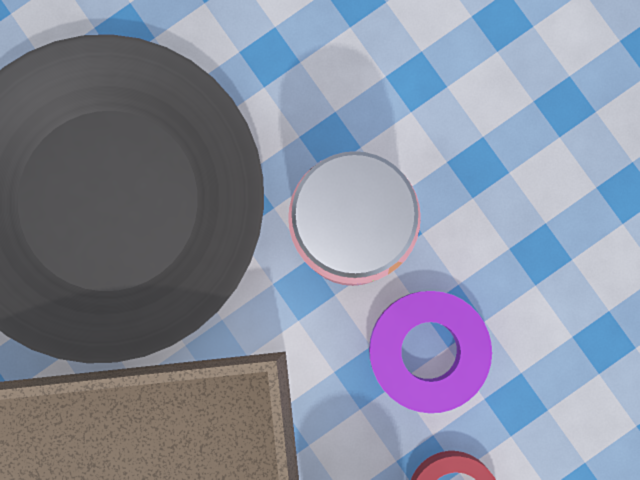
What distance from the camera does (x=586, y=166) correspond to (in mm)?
524

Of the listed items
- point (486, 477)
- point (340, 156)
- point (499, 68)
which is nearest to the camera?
point (340, 156)

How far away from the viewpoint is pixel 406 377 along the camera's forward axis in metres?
0.500

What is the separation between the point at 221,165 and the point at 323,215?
0.122 meters

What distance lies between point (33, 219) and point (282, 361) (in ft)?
0.542

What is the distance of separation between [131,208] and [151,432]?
0.412ft

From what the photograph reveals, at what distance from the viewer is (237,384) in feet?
1.700

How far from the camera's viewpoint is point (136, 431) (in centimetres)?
51.8

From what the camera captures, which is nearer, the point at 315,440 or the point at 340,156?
the point at 340,156

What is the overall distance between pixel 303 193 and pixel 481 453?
0.197 metres

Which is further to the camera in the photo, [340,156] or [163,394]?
[163,394]

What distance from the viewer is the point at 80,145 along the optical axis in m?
0.527

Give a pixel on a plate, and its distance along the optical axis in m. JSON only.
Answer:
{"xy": [120, 198], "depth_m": 0.525}

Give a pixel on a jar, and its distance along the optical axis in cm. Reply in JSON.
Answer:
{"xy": [354, 218], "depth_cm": 41.3}

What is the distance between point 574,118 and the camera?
1.724ft

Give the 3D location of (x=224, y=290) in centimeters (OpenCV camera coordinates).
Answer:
(-5.2, 2.7, 50.4)

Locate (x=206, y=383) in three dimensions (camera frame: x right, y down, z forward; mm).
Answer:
(-63, 80, 519)

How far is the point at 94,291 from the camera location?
52.2 cm

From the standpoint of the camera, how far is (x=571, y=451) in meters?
0.515
